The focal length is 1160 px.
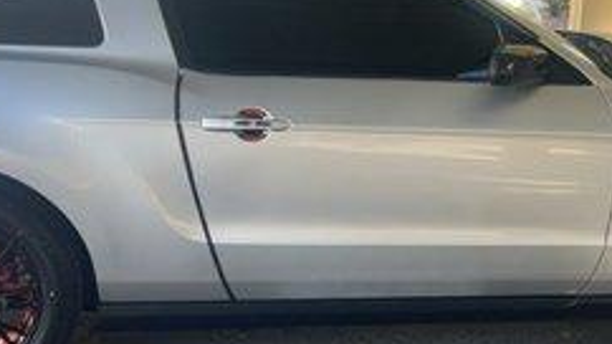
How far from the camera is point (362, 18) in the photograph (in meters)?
4.00

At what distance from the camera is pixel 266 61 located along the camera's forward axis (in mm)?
3913

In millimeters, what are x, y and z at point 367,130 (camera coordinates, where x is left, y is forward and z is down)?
(-208, 3854, -138)

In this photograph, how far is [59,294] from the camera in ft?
12.7

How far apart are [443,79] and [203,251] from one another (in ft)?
3.28

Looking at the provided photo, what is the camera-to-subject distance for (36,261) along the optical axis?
3.84 m

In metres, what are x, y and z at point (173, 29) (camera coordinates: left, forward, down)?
(0.44, 3.90, -0.47)

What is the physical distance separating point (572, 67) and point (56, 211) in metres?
1.83

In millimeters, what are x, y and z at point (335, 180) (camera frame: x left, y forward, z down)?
(-99, 3868, 30)

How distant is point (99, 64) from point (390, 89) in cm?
96

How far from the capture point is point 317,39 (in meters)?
3.97

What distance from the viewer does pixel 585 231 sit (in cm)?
402

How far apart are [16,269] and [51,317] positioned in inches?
7.7

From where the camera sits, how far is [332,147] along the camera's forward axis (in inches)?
151

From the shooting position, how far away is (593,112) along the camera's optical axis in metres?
3.98

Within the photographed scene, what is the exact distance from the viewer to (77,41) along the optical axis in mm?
3897
